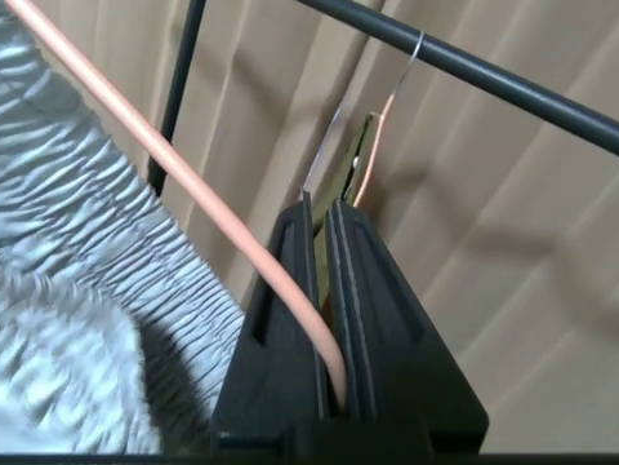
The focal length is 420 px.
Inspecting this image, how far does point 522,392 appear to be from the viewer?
2.294 ft

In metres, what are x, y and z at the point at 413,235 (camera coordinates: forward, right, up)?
(0.680, 0.165, -0.005)

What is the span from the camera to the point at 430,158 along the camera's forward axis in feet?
2.037

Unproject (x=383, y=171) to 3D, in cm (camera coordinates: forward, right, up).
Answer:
(67.0, 11.6, 9.7)

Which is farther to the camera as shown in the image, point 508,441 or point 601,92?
point 508,441

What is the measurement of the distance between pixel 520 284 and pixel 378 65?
380 mm

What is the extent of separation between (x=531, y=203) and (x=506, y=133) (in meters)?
0.102

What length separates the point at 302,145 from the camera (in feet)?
2.273

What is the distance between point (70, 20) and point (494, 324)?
95.7 cm

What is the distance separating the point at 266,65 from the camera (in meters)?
0.625

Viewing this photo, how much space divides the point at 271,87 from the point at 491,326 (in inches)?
20.12

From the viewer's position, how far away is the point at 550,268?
0.604m

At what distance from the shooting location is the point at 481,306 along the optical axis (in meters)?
0.676

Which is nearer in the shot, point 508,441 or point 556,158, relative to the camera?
point 556,158

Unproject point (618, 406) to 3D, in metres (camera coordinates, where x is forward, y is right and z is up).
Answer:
(0.634, 0.454, -0.256)

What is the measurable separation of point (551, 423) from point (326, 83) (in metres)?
0.647

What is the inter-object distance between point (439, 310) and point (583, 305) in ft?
0.667

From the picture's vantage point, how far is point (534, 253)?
0.606 metres

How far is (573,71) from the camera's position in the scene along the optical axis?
1.631 feet

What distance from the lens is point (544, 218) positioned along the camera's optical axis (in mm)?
580
